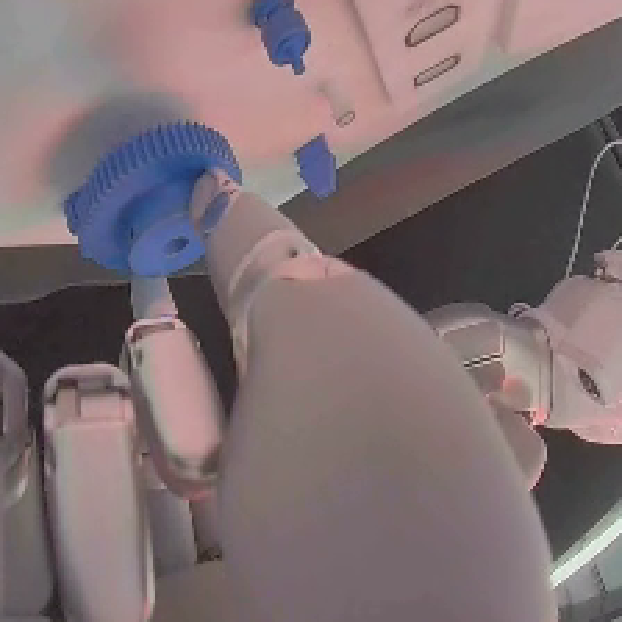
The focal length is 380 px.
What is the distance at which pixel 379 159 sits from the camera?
11.80 inches

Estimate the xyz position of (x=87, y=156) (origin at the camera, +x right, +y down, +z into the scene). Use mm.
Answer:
(-85, -49, 124)

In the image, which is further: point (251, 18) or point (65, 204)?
point (65, 204)

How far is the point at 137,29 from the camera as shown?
8.7 centimetres

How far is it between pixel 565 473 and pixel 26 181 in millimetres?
1352

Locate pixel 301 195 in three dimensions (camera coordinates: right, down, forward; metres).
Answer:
(-0.007, -0.076, 0.304)

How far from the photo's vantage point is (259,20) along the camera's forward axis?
0.338 feet

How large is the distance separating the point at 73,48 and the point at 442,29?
138mm

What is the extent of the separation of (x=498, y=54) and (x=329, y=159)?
0.116 meters

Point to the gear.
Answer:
(154, 201)

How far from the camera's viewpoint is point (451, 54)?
0.525ft

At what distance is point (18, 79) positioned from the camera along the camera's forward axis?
0.247ft

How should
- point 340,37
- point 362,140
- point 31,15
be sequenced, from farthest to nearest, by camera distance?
point 362,140
point 340,37
point 31,15

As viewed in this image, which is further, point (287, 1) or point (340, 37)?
point (340, 37)

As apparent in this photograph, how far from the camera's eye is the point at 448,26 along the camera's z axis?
0.451 feet

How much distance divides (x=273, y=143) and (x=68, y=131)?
4.41 inches

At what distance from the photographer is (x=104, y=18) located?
0.077 meters

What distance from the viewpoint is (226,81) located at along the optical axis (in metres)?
0.130

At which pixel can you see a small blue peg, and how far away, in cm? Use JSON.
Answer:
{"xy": [279, 20], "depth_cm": 10.0}
